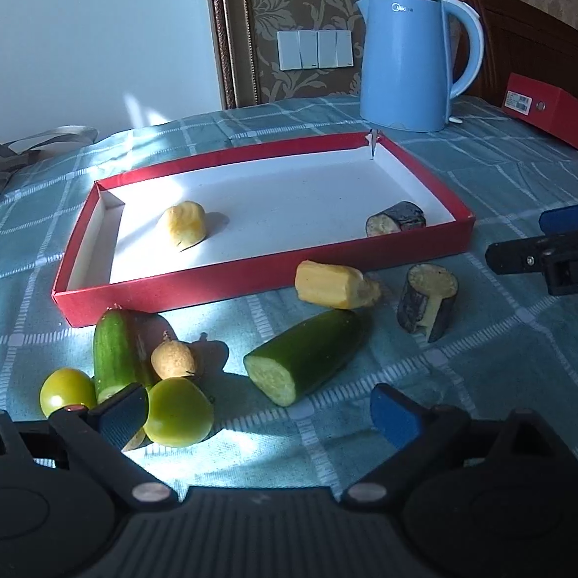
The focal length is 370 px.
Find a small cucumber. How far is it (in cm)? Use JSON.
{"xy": [297, 362], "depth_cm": 17.4}
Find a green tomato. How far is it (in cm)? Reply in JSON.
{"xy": [179, 410], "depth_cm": 16.1}
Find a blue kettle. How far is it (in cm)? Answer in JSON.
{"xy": [407, 92], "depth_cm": 46.2}
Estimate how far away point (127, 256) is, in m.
0.29
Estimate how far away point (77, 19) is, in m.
0.52
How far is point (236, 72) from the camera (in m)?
0.63
